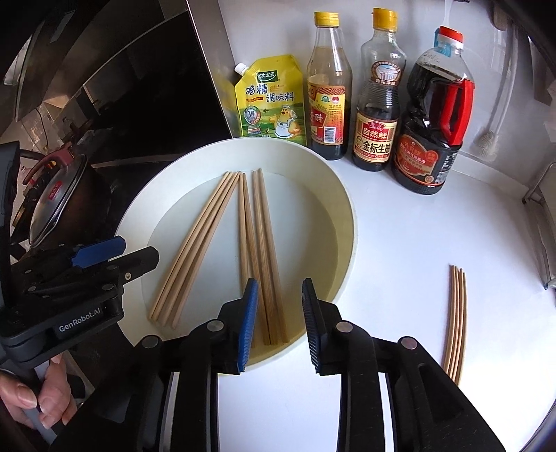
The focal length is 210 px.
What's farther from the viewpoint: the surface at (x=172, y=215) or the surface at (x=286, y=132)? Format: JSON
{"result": "surface at (x=286, y=132)"}
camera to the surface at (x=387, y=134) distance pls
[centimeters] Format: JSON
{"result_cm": 24.9}
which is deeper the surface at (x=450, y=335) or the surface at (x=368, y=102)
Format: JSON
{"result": "surface at (x=368, y=102)"}
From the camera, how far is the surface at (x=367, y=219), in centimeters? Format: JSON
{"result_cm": 27.2}
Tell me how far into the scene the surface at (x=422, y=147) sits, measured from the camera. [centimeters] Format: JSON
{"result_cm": 21.9}
